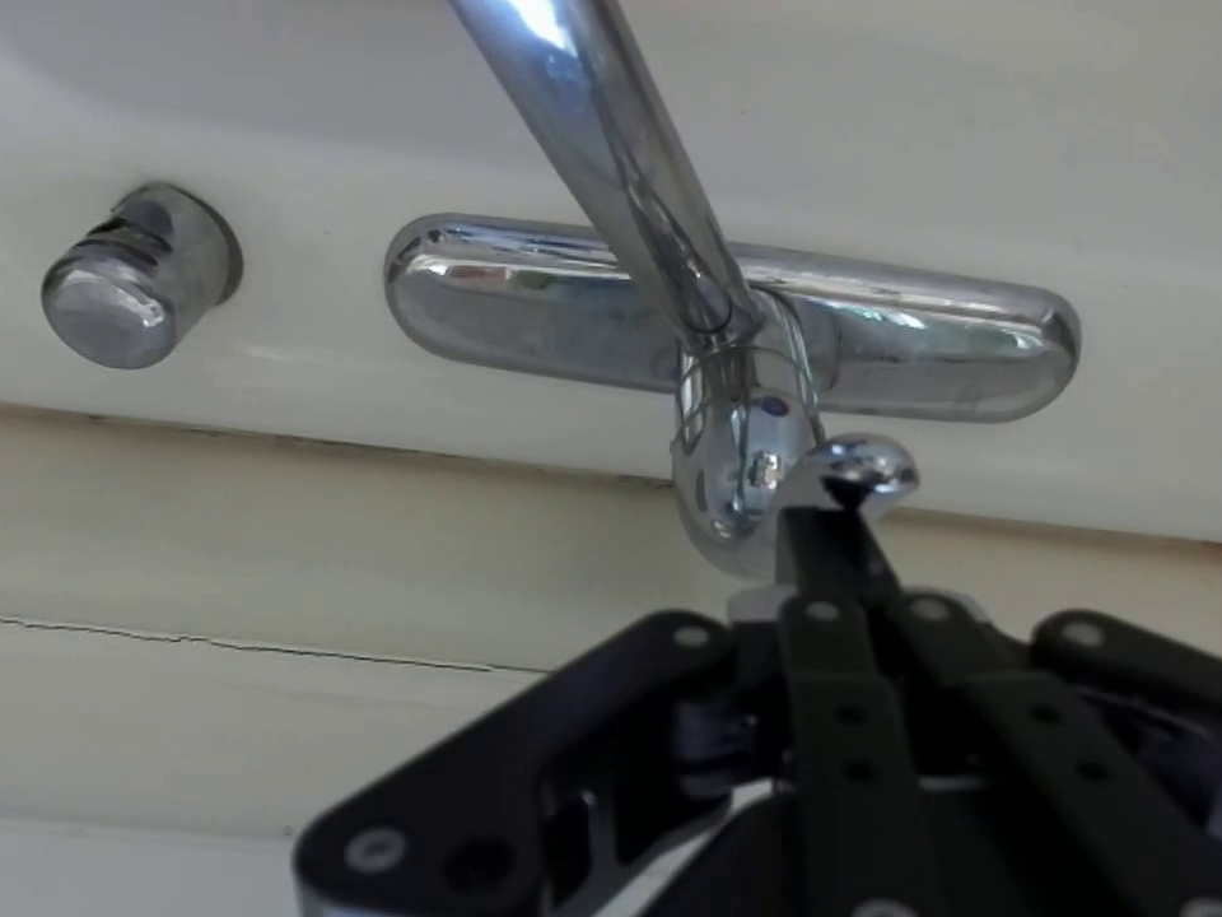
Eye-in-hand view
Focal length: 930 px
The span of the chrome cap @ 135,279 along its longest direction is 0.068 metres.
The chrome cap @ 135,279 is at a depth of 0.295 metres.
